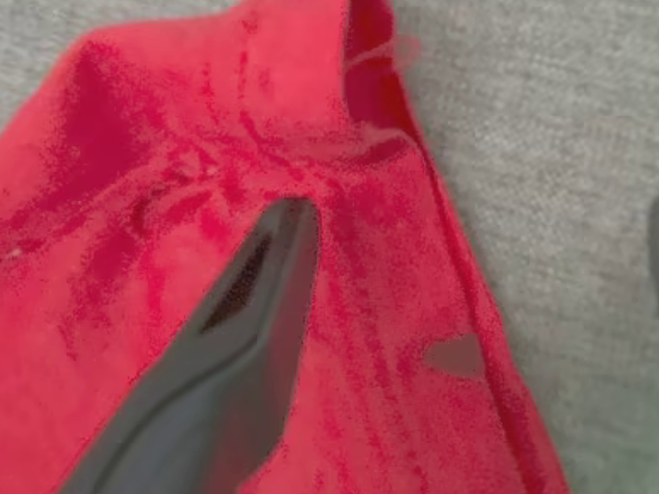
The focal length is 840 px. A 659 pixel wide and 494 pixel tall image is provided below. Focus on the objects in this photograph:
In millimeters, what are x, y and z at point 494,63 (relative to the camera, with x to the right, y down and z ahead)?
(23, -26, 113)

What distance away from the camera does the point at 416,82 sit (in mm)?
117

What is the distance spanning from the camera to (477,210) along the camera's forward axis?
113 millimetres

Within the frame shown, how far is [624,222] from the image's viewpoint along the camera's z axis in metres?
0.106

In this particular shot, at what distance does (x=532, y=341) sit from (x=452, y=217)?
0.020 meters

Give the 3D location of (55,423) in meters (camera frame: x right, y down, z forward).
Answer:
(-0.039, 0.025, 0.131)

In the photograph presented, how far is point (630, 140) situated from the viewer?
106mm

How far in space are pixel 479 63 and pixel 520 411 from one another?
48 mm

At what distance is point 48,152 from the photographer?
12.6 cm

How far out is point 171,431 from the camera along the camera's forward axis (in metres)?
0.078

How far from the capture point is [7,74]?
140 millimetres

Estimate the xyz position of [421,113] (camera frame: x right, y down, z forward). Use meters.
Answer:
(0.013, -0.019, 0.116)

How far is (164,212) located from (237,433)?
0.169 feet

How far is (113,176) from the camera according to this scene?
0.420ft

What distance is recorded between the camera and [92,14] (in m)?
0.135
